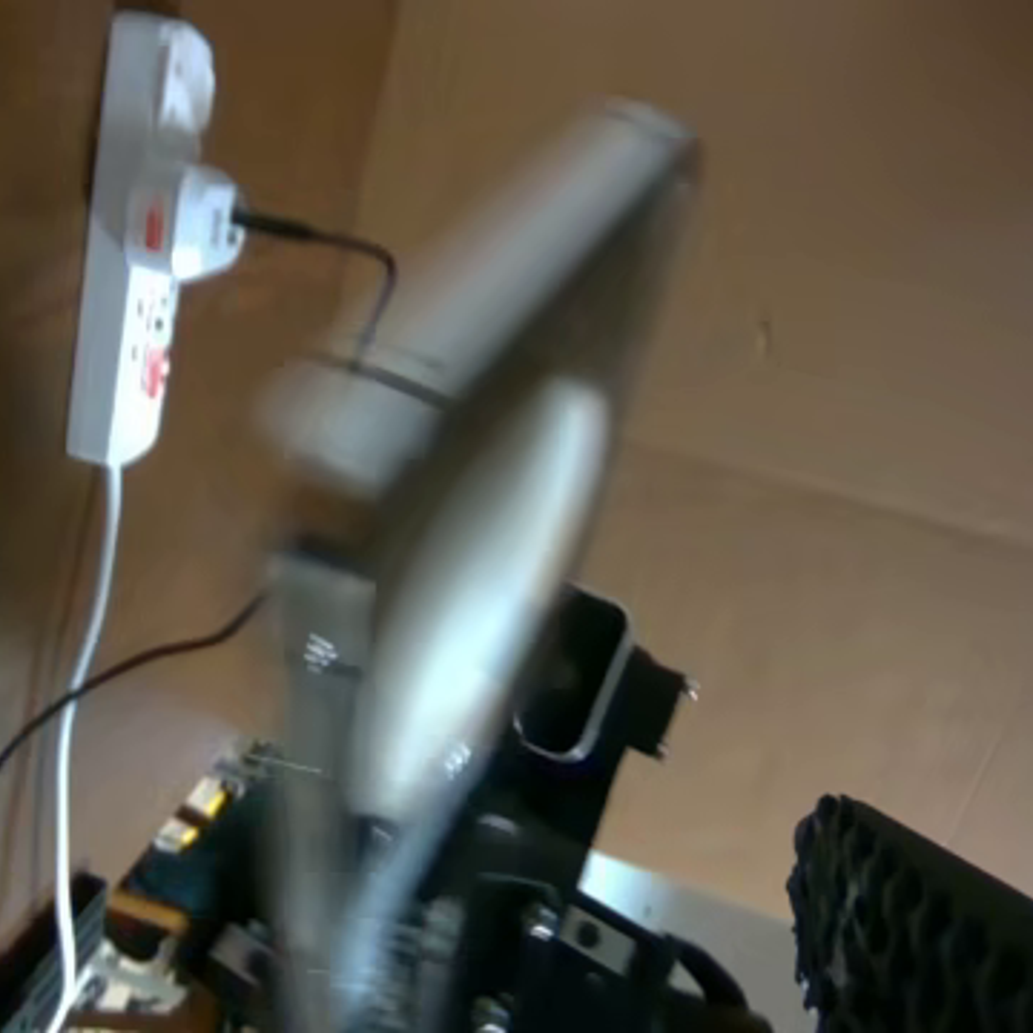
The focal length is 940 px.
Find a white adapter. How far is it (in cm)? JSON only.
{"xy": [162, 199], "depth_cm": 40.1}
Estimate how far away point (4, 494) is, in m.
0.42
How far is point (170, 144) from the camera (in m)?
0.42
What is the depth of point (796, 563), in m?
0.79
